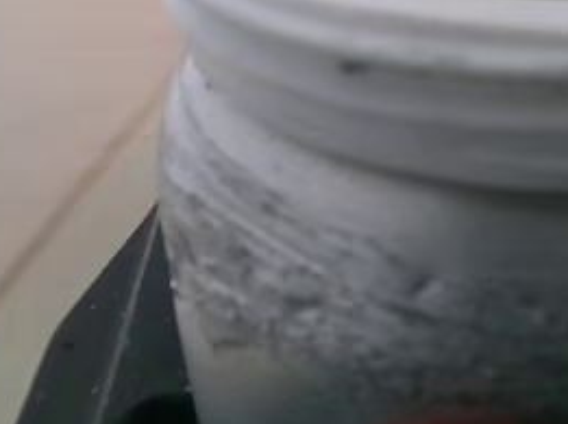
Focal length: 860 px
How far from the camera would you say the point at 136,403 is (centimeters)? 6.3cm
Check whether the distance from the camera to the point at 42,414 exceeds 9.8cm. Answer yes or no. no
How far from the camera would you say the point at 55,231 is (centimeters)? 36.0cm
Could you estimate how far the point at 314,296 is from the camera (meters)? 0.058m
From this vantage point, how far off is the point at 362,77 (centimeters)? 5.3cm
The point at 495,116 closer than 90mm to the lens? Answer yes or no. yes
